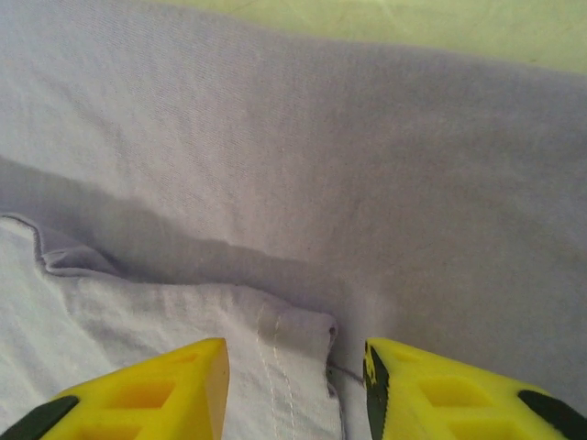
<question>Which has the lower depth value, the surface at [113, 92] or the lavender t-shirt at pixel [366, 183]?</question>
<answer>the lavender t-shirt at pixel [366, 183]</answer>
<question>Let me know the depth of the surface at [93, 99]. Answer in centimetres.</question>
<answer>13.8 centimeters</answer>
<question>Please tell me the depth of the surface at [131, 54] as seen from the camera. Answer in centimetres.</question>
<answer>12.6 centimeters</answer>
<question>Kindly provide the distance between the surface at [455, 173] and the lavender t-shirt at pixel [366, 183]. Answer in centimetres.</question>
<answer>2.2 centimeters</answer>
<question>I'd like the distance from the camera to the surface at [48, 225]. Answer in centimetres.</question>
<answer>16.7 centimeters</answer>
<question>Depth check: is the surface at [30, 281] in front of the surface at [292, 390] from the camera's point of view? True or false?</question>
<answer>false</answer>
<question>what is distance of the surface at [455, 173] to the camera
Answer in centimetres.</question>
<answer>8.8 centimeters</answer>
